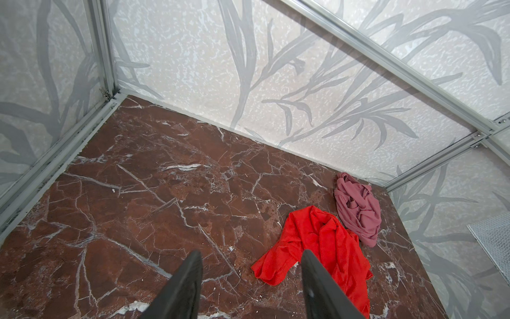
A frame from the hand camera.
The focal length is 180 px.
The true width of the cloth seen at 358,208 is 0.15 meters.
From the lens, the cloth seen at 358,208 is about 0.62 meters away.
